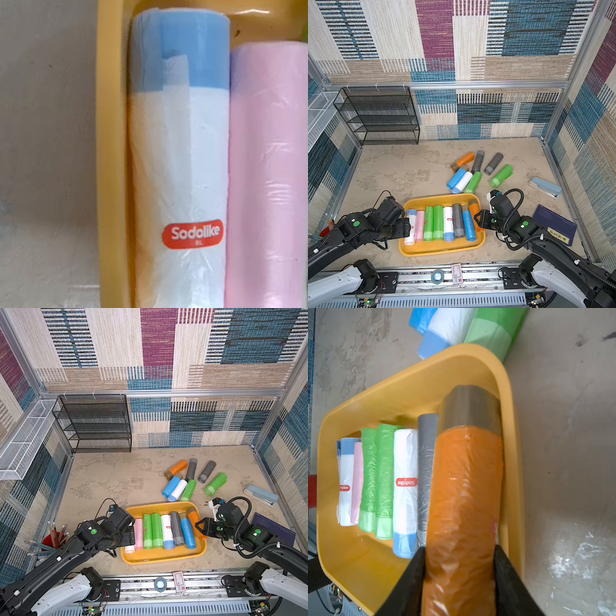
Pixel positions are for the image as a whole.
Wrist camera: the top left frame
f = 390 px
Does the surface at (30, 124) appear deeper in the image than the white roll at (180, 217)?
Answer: Yes.
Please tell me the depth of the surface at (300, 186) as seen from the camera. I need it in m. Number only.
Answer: 0.165
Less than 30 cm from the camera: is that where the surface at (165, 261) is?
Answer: Yes.
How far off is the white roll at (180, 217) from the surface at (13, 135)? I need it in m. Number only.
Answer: 0.096
